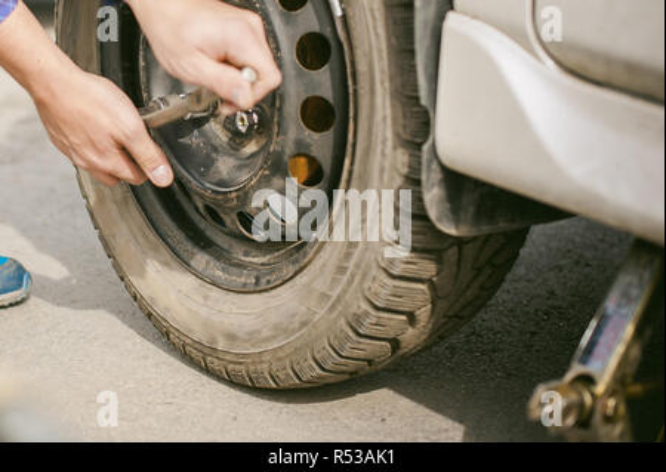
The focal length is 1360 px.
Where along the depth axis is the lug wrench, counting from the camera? 151 cm
